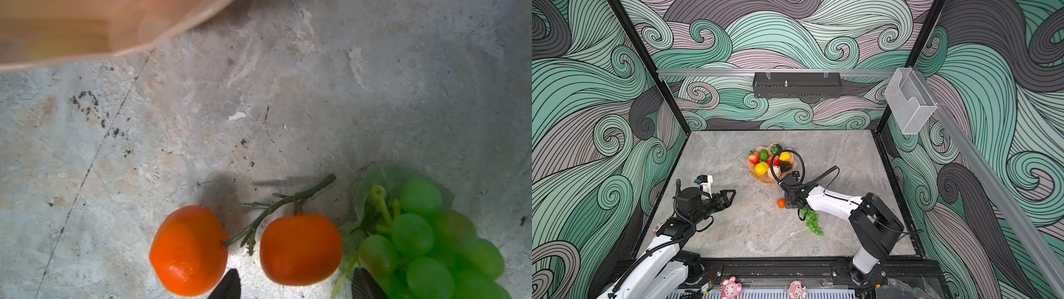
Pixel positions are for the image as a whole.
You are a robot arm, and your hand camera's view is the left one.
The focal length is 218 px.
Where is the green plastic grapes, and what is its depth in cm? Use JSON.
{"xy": [429, 261], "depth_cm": 9.4}
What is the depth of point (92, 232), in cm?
15.1
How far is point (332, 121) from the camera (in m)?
0.135
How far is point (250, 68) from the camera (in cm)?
13.9
